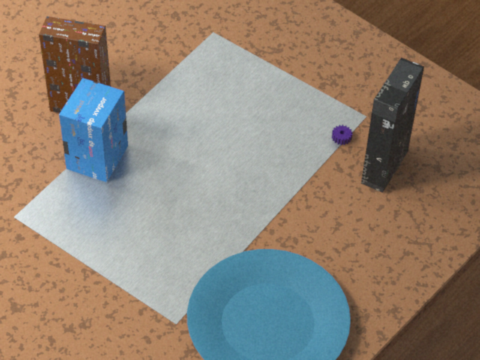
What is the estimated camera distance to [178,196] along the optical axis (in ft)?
6.03

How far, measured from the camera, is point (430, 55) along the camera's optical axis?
121.39 inches

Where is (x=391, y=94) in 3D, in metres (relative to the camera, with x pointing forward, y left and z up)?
(1.723, -0.203, 0.114)

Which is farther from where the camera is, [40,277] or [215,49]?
[215,49]

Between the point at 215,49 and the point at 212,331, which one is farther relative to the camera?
the point at 215,49

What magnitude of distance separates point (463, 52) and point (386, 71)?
1144mm

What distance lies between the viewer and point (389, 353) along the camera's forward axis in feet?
8.43

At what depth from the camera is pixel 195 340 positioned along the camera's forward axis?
5.476 feet

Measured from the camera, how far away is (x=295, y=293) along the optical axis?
5.698 feet

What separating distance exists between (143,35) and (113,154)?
27.6 cm

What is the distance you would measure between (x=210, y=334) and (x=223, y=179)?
0.27m

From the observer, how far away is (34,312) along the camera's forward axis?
67.50 inches

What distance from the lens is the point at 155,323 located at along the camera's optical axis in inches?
67.22

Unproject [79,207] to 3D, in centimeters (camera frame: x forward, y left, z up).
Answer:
(182.3, 22.8, -3.9)

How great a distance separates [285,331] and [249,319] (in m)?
0.05

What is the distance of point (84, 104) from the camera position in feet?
5.85

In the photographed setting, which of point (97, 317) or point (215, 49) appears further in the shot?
point (215, 49)
